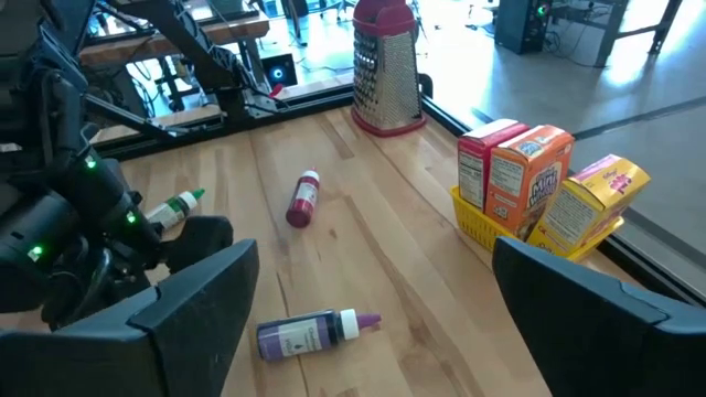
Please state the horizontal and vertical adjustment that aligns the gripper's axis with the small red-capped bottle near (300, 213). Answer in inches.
3.1in left / 5.3in down.
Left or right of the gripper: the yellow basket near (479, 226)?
Right.
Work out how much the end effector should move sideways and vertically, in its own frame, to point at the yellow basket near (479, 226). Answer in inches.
5.4in right / 5.0in down.
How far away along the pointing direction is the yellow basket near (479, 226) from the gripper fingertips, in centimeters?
28.3cm.
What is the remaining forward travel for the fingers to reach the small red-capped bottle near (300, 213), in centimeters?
34.4cm.
